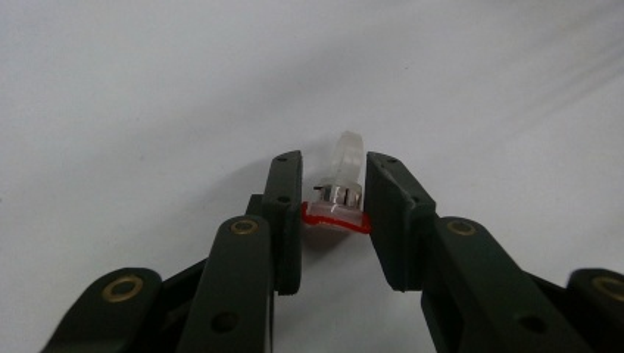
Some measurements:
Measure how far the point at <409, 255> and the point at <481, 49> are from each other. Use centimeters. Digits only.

10.6

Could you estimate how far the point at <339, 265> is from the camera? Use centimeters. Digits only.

11.4

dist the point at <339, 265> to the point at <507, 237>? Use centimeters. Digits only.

6.5

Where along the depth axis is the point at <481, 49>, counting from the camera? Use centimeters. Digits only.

13.7

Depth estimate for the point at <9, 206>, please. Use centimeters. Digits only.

11.1

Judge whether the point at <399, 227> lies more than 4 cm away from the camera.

yep

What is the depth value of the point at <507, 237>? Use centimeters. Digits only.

12.0

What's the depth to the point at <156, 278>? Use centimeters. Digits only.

6.2

